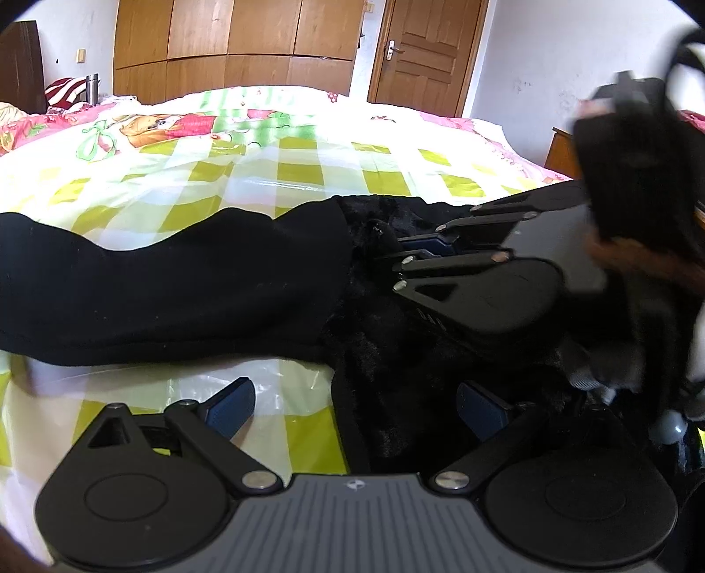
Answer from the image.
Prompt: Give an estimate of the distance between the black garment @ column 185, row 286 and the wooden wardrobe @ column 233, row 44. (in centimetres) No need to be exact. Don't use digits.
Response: two hundred ten centimetres

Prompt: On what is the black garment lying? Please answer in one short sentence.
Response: The black garment is lying on a bed with a checked cover.

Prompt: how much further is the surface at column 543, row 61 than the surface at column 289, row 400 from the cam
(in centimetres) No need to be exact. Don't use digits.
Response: one hundred thirty-eight centimetres

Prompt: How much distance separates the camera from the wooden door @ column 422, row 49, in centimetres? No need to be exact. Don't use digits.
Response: two hundred five centimetres

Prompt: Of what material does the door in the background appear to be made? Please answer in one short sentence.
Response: The door appears to be made of wood.

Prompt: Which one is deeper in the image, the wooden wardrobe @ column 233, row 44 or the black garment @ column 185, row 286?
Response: the wooden wardrobe

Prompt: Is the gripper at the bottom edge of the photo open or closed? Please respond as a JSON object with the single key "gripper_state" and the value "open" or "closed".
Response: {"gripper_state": "open"}

